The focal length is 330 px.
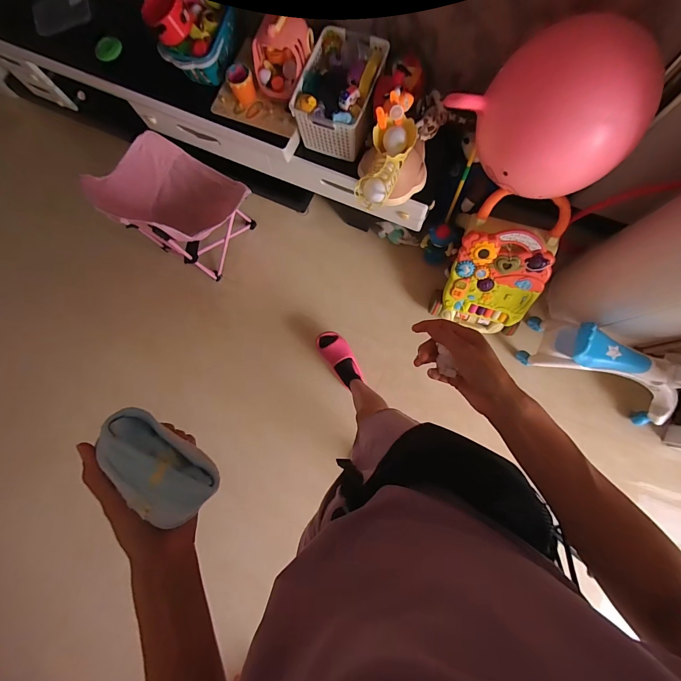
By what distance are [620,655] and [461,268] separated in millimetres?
1138

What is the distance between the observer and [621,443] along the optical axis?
56.21 inches

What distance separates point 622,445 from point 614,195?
1.035m

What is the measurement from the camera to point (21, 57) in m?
1.348

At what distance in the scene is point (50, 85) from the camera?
1.384 metres

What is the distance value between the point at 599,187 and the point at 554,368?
25.79 inches

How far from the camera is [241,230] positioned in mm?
1501

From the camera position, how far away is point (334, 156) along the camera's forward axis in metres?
1.146

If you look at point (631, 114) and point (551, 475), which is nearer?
point (551, 475)

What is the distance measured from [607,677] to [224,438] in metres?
1.417

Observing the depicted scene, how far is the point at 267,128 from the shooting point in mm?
1123

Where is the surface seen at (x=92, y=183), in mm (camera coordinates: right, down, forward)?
(-856, -540, 1142)

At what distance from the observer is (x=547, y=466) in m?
0.328

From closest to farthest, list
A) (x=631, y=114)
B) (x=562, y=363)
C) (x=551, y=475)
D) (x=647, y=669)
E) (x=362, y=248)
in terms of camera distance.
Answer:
(x=647, y=669)
(x=551, y=475)
(x=631, y=114)
(x=562, y=363)
(x=362, y=248)

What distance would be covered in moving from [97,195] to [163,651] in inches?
53.67

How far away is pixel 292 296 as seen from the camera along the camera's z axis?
164.2cm

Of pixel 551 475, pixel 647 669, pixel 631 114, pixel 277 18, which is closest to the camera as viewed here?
pixel 647 669

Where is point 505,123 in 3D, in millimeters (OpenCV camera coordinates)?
(414, -544, 831)

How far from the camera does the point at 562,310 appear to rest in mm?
1372

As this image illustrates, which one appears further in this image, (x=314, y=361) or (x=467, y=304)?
(x=314, y=361)

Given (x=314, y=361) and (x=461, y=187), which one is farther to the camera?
(x=314, y=361)

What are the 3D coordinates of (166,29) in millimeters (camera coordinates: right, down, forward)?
(-492, -879, 936)

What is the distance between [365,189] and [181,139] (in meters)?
0.900
